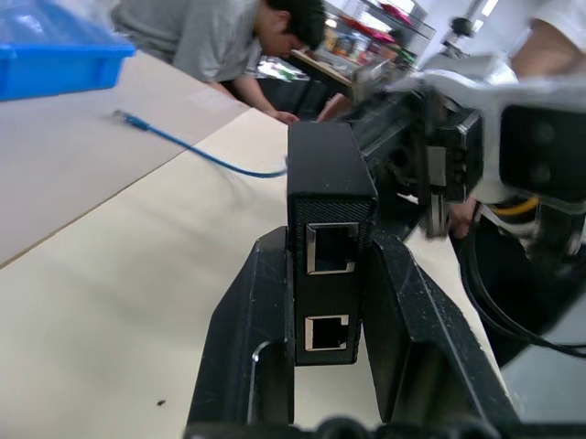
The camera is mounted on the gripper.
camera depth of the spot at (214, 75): 117.9 cm
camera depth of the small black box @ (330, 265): 8.4 cm
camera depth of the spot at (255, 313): 6.5 cm
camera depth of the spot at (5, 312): 20.0 cm
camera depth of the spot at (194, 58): 110.0 cm
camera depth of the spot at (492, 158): 16.2 cm
